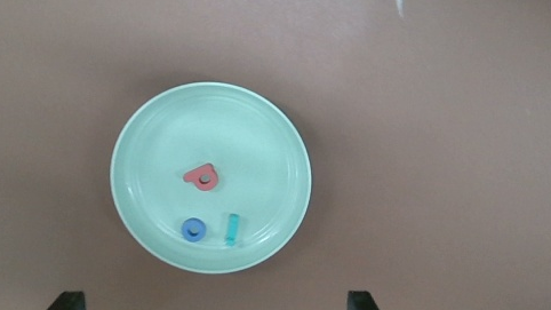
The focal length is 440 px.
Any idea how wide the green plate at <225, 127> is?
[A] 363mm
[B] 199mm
[B] 199mm
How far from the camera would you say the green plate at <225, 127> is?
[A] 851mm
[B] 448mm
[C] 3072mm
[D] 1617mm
[B] 448mm
